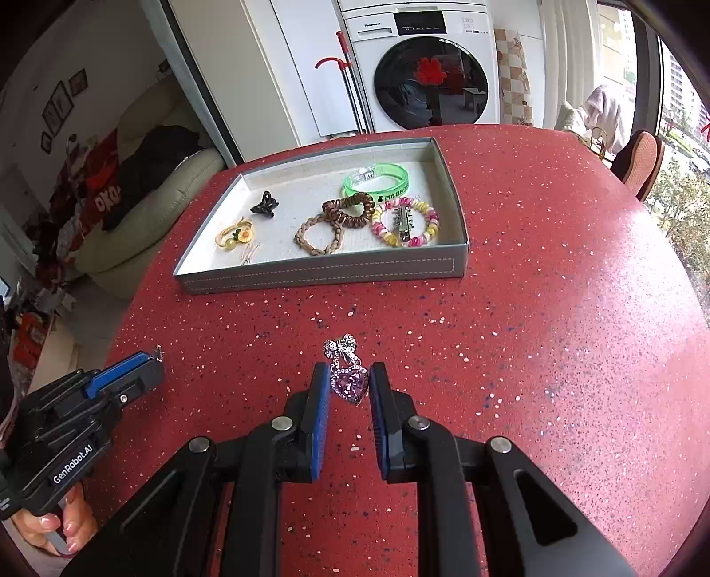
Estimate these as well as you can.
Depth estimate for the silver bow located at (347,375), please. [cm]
13.3 centimetres.
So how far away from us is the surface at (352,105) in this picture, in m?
0.840 metres.
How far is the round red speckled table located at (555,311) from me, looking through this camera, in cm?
16.8 centimetres.
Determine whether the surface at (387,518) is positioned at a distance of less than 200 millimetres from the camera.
Yes.
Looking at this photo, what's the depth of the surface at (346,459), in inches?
6.0 inches.
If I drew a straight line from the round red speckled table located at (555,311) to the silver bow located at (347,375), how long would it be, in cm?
16.9 centimetres.
